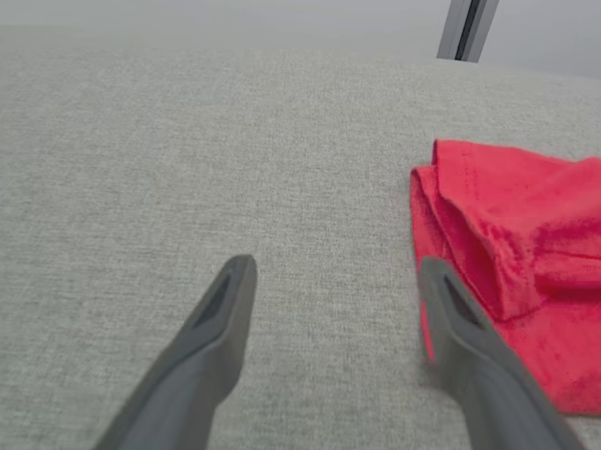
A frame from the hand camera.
distance camera to the point at 528,306 (inches) = 6
depth reading for the point at 10,333 (inches) = 6
viewer distance to the point at 79,108 (inches) = 10
distance camera to the point at 155,415 (inches) = 3
camera depth of the point at 501,293 (inches) = 6
viewer distance to the point at 61,44 (inches) = 14
the point at 61,328 z distance from camera (inches) = 6
d(the point at 10,333, the point at 528,306) (inches) = 7
